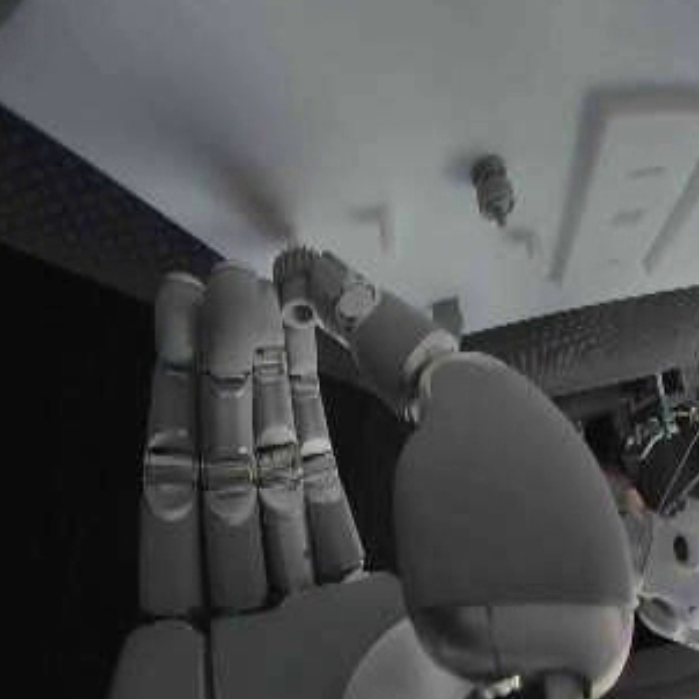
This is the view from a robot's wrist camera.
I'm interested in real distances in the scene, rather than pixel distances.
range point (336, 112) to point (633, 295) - 0.25 m
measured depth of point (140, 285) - 0.16 m
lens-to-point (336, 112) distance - 0.09 m
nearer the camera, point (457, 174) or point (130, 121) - Point (130, 121)
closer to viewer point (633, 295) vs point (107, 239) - Point (107, 239)
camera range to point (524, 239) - 0.14 m
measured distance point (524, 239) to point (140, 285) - 0.21 m
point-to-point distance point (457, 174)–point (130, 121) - 0.12 m
